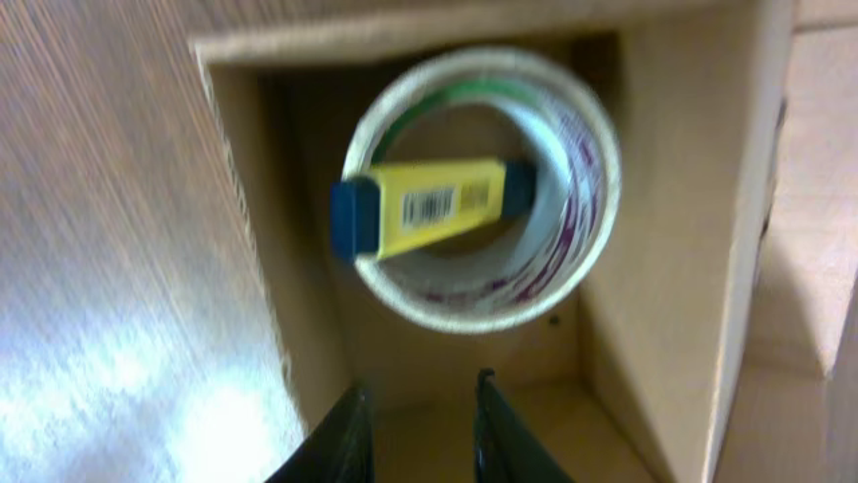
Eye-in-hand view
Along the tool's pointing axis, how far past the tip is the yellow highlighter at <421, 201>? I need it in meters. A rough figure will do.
0.06 meters
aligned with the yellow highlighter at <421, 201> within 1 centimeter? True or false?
false
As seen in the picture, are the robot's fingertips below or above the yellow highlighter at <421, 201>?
below
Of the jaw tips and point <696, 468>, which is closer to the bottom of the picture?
point <696, 468>
